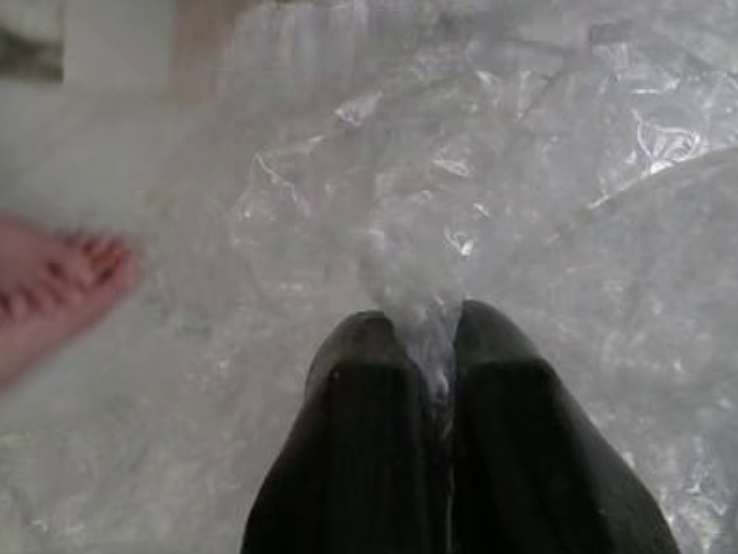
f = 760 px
- how far away is the surface at column 606, row 396 from the camera in this shot
Give it in meters.
- Roughly 0.109 m.
- Is the surface at column 481, row 405 further back in the scene than the surface at column 88, row 273?
- No.
- the camera and the surface at column 679, row 260 less than 0.22 m apart?
- Yes.
- So which is further, the surface at column 293, row 465 or the surface at column 243, row 260?
- The surface at column 243, row 260.
